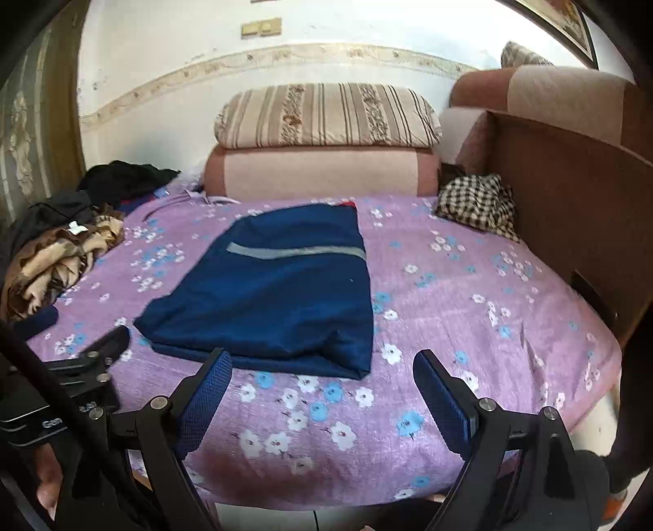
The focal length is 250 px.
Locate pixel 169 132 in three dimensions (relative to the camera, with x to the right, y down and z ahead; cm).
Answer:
(-70.0, -68.5, 84.4)

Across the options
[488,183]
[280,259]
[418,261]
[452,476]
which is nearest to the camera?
[452,476]

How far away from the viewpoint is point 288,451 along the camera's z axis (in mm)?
186

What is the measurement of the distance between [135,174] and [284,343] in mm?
970

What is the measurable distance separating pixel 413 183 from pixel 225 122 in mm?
648

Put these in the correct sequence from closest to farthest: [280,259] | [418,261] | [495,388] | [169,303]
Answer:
[495,388], [169,303], [280,259], [418,261]

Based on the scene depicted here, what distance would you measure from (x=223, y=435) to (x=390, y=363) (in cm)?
18.8

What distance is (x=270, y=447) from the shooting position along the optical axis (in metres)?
0.188

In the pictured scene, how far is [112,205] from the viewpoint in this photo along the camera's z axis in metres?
0.613

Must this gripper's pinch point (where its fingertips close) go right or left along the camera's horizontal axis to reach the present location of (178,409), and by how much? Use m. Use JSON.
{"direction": "left", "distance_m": 0.048}

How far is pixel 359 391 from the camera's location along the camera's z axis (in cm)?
22.9

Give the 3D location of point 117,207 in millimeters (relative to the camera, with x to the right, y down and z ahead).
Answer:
(-723, -261, 636)

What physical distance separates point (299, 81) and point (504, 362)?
3.611 feet

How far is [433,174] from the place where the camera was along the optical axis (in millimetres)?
740

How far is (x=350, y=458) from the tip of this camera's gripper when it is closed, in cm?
13.2

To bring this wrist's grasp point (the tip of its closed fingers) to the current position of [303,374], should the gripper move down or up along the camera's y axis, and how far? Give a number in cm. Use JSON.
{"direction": "down", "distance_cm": 5.9}

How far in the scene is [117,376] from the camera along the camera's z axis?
0.724 feet

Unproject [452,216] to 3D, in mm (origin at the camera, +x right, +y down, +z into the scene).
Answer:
(332, -164, 563)

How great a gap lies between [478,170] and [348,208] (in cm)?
59.1

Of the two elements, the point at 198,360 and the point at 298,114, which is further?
the point at 298,114

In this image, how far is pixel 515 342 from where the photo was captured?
0.254 metres

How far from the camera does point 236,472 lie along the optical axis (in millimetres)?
166

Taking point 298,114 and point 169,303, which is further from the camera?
point 298,114

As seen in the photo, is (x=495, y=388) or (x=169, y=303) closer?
(x=495, y=388)

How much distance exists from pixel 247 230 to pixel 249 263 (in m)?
0.101

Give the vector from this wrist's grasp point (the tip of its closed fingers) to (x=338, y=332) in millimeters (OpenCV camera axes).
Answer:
(15, 15, 118)

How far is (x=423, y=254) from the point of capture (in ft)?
1.464
